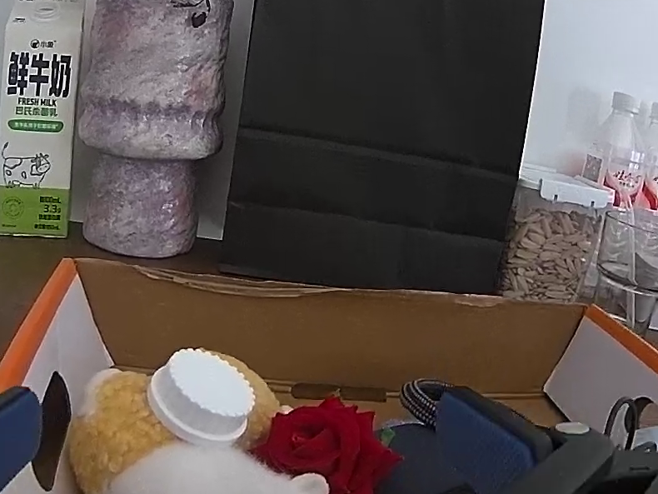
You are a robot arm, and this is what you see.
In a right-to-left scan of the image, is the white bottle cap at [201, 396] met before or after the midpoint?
After
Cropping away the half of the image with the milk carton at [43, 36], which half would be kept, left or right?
Right
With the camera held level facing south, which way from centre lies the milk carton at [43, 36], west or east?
East
